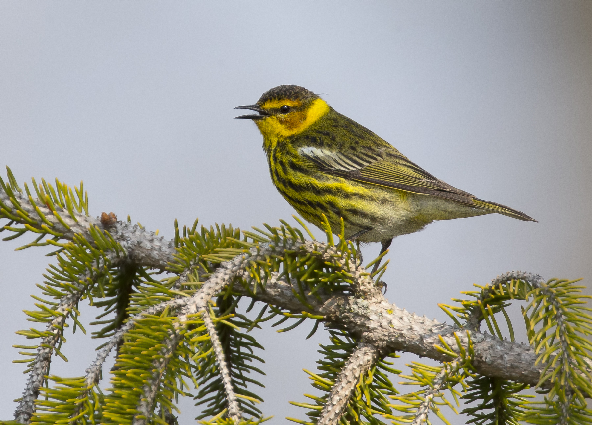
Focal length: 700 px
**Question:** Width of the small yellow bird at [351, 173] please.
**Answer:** approximately 4.0 centimeters

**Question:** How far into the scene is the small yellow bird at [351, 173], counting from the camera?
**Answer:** approximately 26.5 centimeters

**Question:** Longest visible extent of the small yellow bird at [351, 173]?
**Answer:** approximately 12.1 centimeters

